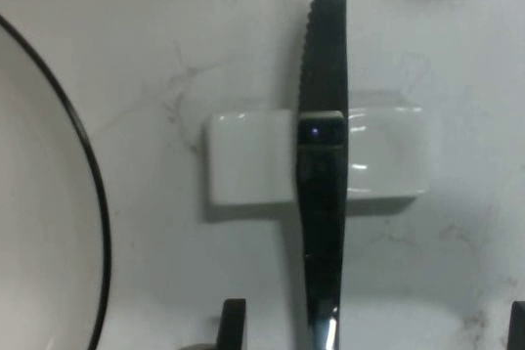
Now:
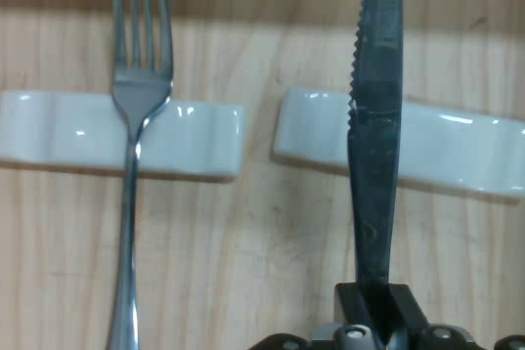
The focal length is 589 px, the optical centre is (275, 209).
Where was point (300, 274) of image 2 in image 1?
out of view
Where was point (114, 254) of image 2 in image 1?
out of view
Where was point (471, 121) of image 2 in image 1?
out of view
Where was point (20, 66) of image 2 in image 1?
out of view
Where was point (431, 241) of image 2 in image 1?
out of view
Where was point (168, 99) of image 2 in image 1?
out of view
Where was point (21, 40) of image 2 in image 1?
out of view
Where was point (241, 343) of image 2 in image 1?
out of view
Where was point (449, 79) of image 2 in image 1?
out of view
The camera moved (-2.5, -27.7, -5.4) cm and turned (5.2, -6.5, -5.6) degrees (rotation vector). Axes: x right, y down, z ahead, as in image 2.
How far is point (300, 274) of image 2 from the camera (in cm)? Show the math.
Same point in image 1: out of view, so can't triangulate
Estimated depth: about 27.4 cm
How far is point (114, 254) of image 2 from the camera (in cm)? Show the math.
Same point in image 1: out of view, so can't triangulate
Estimated depth: about 27.9 cm
